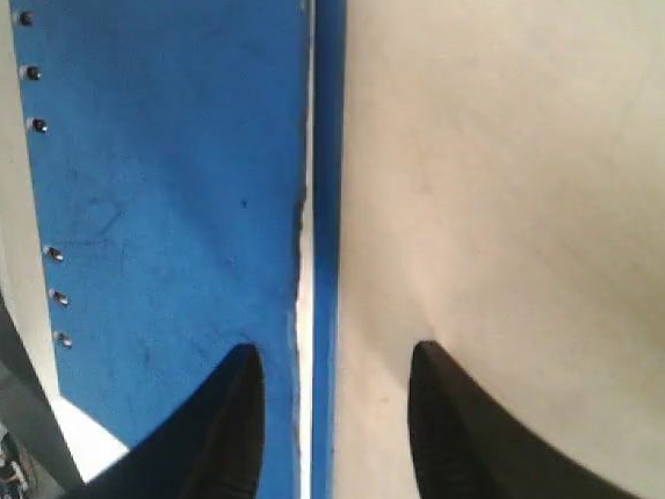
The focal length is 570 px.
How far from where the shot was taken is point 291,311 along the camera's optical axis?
15.3 centimetres

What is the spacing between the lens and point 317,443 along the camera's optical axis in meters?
0.159

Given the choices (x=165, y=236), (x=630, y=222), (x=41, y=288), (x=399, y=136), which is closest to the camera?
(x=630, y=222)

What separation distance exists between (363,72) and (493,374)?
0.219ft

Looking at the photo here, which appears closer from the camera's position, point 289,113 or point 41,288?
point 289,113

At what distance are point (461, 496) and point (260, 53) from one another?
4.00 inches

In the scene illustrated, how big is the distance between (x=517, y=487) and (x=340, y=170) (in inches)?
3.13

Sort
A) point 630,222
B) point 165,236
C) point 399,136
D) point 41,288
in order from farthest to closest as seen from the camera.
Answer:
1. point 41,288
2. point 165,236
3. point 399,136
4. point 630,222

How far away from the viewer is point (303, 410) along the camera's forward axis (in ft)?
0.526

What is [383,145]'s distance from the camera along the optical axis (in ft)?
0.393

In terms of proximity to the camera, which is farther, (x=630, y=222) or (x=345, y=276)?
(x=345, y=276)

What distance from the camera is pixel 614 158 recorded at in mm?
87

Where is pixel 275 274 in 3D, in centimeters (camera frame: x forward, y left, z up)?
(15.1, 1.5, -0.7)

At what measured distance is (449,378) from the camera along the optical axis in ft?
0.327

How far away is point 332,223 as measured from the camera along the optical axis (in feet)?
0.446

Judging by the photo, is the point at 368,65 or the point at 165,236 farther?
the point at 165,236

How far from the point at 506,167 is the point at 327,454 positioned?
95 millimetres

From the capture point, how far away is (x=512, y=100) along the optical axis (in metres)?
0.097

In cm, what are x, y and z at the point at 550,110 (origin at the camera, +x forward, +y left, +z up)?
(9.3, -3.6, 2.3)

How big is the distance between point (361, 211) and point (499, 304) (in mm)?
38

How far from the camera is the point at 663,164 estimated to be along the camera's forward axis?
0.083 m

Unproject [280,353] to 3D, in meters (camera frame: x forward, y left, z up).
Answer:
(0.158, 0.014, -0.028)

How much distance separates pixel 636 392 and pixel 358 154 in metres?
0.070
